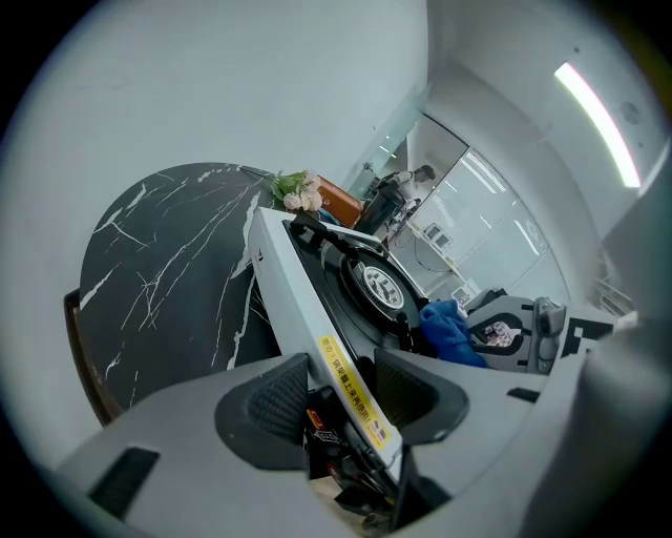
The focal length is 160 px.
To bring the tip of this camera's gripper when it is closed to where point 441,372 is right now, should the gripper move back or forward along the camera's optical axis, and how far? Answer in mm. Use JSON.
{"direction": "back", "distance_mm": 43}

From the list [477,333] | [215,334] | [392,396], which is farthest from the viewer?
[477,333]

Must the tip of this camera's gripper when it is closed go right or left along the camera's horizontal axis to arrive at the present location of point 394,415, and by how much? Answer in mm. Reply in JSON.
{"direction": "right", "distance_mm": 30}

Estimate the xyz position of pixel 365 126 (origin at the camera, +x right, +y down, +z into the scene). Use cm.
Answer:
(26.6, -143.0, 122.3)

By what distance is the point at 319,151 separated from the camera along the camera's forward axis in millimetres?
1097

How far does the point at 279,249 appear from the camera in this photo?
0.134 metres

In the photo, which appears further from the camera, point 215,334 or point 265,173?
point 265,173

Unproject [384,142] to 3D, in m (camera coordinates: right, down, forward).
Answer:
(0.597, -1.686, 1.680)

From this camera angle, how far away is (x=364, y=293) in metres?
0.150

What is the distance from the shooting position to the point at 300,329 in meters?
0.107

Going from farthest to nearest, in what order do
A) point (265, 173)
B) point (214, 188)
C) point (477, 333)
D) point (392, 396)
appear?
point (265, 173) → point (214, 188) → point (477, 333) → point (392, 396)

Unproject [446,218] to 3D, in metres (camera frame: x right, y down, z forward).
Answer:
(1.691, -0.848, 2.137)

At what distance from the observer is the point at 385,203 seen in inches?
17.98

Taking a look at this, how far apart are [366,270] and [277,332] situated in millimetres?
126

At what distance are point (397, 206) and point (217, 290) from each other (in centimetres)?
49.4

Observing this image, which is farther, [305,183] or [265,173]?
[265,173]

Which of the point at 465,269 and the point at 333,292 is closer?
the point at 333,292

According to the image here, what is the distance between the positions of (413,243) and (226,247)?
2433mm

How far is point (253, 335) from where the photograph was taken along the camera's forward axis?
0.483 feet

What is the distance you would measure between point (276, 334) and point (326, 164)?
154.6cm

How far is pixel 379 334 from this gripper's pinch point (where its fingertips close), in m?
0.043

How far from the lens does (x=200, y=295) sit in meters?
0.137

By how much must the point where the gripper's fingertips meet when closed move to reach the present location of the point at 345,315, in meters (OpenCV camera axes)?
(-0.002, -0.018, 0.016)

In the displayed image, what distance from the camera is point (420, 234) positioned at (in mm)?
2186

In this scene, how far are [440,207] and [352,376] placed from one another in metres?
2.812

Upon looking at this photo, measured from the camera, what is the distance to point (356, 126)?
3.736 ft

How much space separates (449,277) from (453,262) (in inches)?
11.04
